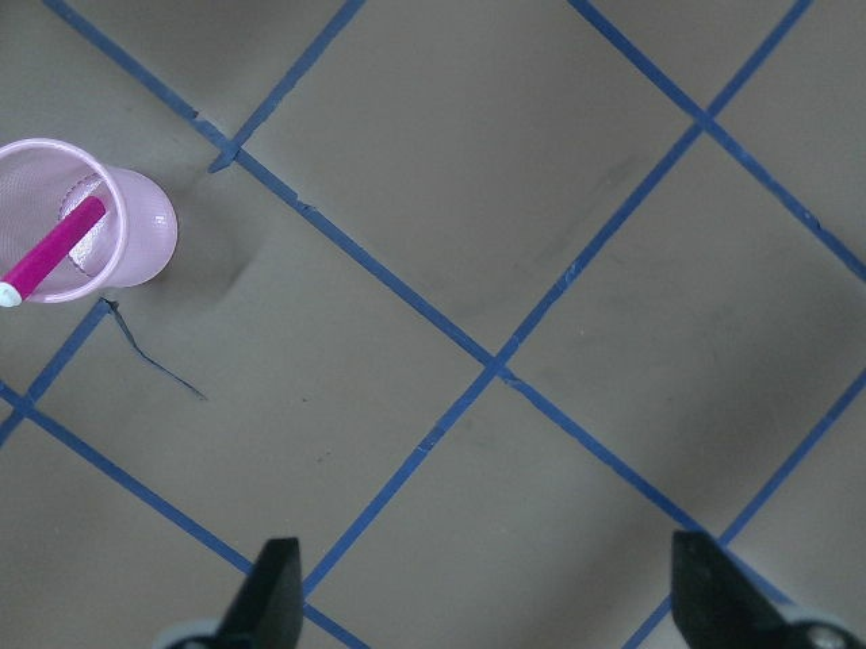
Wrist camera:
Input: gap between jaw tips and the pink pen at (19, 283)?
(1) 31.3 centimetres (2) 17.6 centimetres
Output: (1) 31.3 centimetres
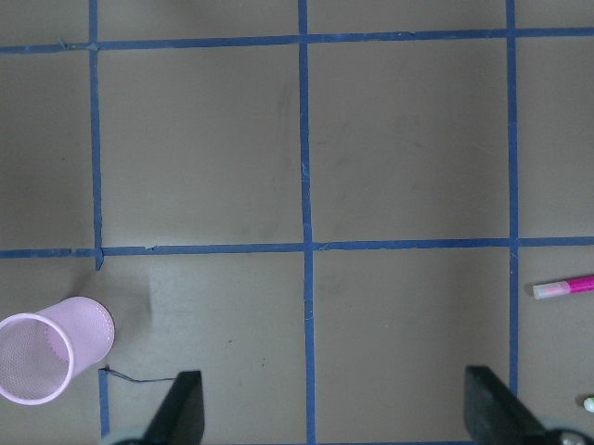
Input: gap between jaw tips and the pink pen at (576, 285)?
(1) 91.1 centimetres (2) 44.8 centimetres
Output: (2) 44.8 centimetres
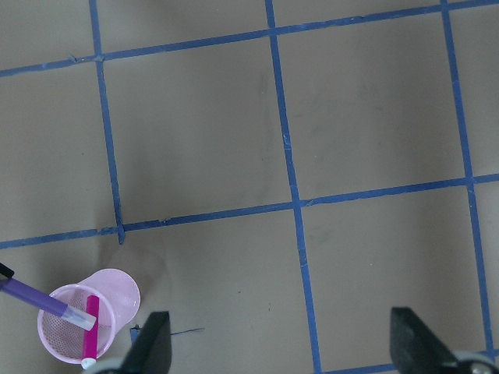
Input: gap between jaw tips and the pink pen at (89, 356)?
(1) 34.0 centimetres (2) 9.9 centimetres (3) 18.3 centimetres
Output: (1) 34.0 centimetres
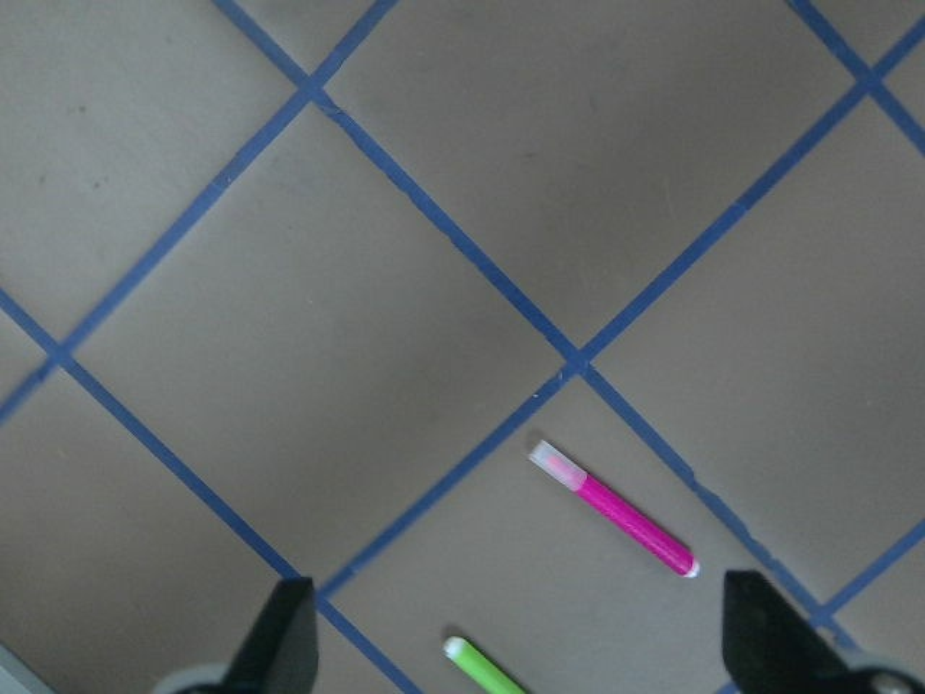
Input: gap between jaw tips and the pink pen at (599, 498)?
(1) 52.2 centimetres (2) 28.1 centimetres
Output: (2) 28.1 centimetres
